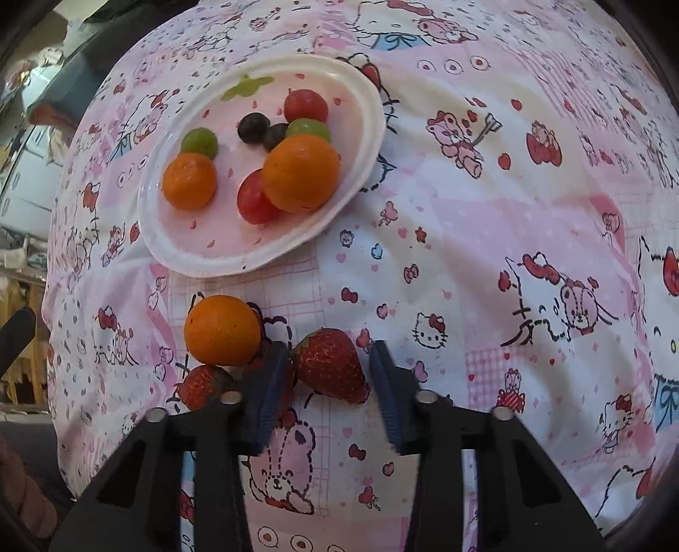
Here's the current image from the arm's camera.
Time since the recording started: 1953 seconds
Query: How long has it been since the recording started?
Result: It has been 1953 seconds since the recording started.
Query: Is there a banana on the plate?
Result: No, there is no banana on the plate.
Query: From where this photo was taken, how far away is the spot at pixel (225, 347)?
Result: around 120 mm
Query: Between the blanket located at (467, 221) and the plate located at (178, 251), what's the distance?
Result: around 175 mm
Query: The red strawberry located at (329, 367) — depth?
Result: around 110 mm
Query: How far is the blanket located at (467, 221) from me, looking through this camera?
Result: around 117 mm
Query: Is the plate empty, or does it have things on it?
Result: It has things on it
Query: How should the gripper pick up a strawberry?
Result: Close the jaws gently around its sides so that it isn't squashed.
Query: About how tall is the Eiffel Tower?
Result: About 330 metres
